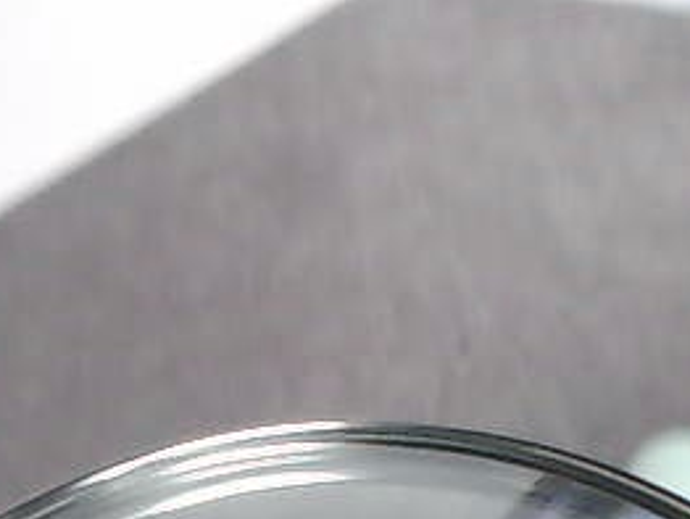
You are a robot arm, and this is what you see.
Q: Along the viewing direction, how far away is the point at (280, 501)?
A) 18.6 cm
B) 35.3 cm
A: A) 18.6 cm
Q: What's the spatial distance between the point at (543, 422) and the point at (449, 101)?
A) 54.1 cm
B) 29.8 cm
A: B) 29.8 cm
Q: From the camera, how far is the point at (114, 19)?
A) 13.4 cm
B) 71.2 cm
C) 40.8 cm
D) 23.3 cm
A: B) 71.2 cm
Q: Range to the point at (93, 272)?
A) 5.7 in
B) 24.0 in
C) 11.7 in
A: B) 24.0 in
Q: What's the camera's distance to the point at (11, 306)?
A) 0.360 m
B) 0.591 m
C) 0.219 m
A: B) 0.591 m
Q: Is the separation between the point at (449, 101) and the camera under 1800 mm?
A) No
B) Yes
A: B) Yes
